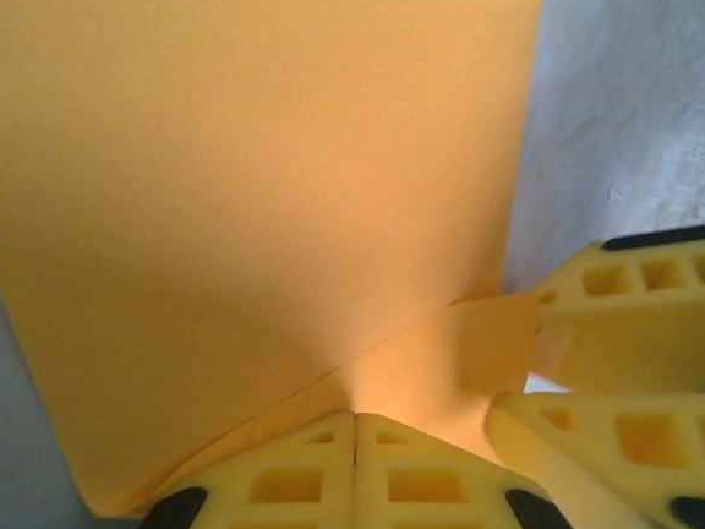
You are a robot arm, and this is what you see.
Along the viewing direction, how far away is the spot at column 391, row 180 (inches)?
3.3
Do you think the spot at column 263, row 145 or the spot at column 623, row 401 is closer to the camera?
spot at column 263, row 145
Let me check the distance from the spot at column 504, row 441 to the spot at column 391, row 180. Answer in inches.
2.5
How far from the camera would you say the spot at column 504, row 441 is (inches)?
4.1
In this photo, does the spot at column 247, row 150 lie less than 6 inches from the point the shot was taken from? Return a boolean.
True
The spot at column 304, row 358 and the spot at column 655, row 311: which of them is farther from the lens?
spot at column 655, row 311
How far apart, point to point, are the spot at column 304, row 358 and the spot at column 623, row 401 (inches)?
2.5
